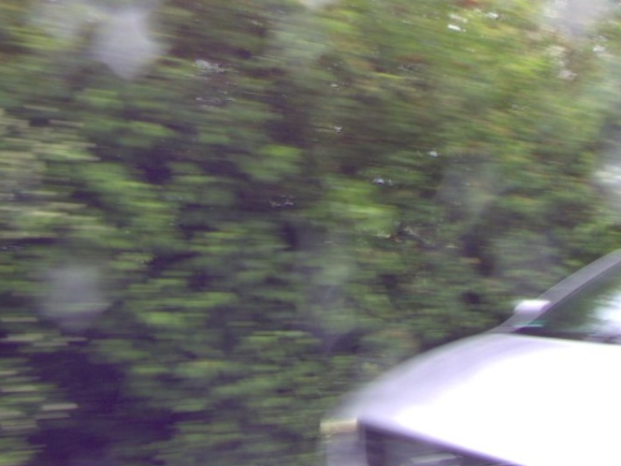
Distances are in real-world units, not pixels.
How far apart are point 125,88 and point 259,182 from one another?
828mm

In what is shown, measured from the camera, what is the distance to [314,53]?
15.5 feet

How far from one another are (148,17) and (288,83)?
2.77ft

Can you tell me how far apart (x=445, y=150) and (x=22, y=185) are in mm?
2695

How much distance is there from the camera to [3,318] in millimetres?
4241

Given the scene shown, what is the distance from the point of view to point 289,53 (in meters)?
4.71

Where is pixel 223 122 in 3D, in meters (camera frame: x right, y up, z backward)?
(-0.45, 0.55, -4.73)

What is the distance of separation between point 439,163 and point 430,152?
89mm

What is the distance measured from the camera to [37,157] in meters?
4.17

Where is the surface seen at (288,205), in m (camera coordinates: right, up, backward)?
(-0.14, 0.15, -5.30)

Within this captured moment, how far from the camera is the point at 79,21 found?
429 centimetres

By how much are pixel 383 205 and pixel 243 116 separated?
4.14ft

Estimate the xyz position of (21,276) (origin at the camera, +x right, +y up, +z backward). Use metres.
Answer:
(-1.35, -0.20, -4.15)

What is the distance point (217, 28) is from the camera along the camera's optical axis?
5.18m

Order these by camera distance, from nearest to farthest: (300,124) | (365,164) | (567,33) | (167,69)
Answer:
(167,69), (300,124), (365,164), (567,33)

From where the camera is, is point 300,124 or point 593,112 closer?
point 300,124

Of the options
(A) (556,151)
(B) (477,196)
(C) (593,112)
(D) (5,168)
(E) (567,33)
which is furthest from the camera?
(E) (567,33)

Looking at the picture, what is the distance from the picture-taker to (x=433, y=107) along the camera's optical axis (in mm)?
5719

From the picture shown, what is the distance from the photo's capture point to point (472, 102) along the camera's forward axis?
5.94 meters

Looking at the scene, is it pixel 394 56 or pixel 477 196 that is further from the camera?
pixel 477 196

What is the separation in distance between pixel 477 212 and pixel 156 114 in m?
2.28

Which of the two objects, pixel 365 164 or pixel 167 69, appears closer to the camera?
pixel 167 69

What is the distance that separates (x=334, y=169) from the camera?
568 centimetres
